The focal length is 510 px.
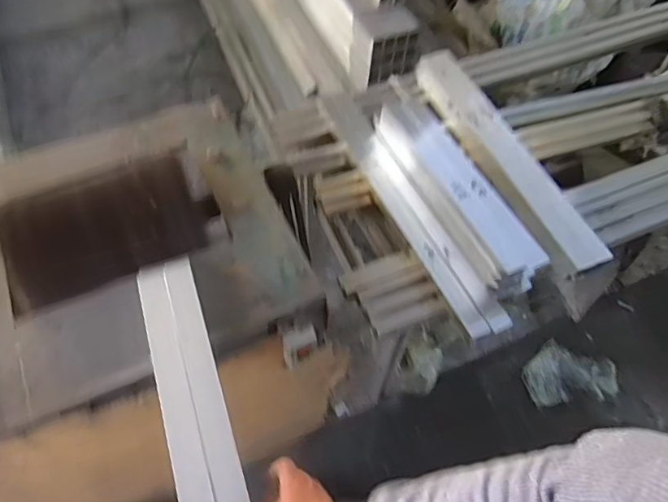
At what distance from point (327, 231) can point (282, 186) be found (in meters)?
0.438

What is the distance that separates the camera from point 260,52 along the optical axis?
6.429 ft

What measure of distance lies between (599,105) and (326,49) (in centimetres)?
89.0

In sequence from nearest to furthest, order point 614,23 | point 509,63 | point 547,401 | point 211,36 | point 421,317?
point 421,317 < point 547,401 < point 614,23 < point 509,63 < point 211,36

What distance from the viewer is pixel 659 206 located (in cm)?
130.3

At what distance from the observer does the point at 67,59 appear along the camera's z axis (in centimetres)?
208.7

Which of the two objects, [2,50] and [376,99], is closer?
[376,99]

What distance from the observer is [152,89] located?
6.810ft

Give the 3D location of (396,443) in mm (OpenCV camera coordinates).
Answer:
(164, 509, 1359)

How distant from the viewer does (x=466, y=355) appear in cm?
147.1

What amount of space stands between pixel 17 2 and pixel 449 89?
195.8 centimetres

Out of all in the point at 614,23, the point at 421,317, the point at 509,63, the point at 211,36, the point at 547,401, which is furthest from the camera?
the point at 211,36

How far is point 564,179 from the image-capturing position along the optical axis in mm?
1671

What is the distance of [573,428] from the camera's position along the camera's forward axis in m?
1.447

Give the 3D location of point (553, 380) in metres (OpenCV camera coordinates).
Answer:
(0.621, 0.367, 1.476)

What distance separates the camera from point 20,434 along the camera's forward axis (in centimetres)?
66.4

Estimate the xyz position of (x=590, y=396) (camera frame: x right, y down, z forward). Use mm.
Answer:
(714, 406, 1455)

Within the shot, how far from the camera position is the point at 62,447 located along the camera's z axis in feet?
2.345

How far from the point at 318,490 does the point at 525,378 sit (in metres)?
1.064

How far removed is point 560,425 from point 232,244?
1124 millimetres

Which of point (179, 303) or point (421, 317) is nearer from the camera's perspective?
point (179, 303)

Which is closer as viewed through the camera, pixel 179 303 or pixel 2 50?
pixel 179 303

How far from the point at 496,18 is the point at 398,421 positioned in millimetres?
1494
